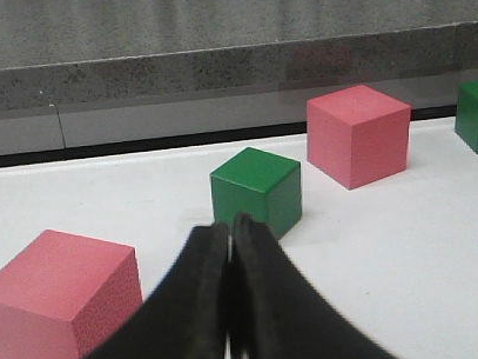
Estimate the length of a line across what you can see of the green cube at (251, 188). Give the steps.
Real size ≈ 6.8 cm
Opposite edges: (211, 178), (299, 202)
Size in the image = √((299 − 211)² + (202 − 178)²) = 91 px
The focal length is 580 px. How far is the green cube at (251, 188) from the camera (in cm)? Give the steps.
Depth = focal length × real size ÷ size in the image = 580 × 6.8 ÷ 91 = 43.3 cm
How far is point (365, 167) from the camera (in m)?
0.464
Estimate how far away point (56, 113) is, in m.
0.525
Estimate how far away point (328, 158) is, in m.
0.481
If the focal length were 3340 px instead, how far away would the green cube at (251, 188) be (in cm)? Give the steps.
Depth = focal length × real size ÷ size in the image = 3340 × 6.8 ÷ 91 = 249.6 cm
